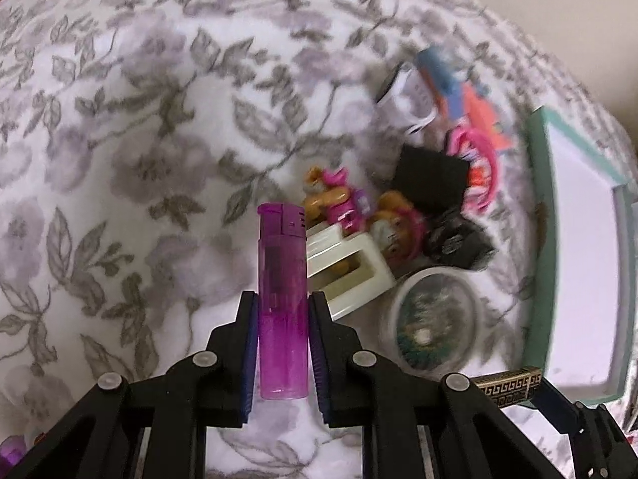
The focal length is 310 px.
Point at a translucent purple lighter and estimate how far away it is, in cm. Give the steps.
Position in the image: (282, 294)
Endpoints: (259, 301), (307, 301)
Size in the image = 307 - 259 = 48 px
Real size: about 1.9 cm
Depth = focal length * real size / size in the image = 310 * 1.9 / 48 = 12.3 cm
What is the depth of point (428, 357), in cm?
15.9
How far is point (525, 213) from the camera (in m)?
0.22
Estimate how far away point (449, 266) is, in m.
0.17
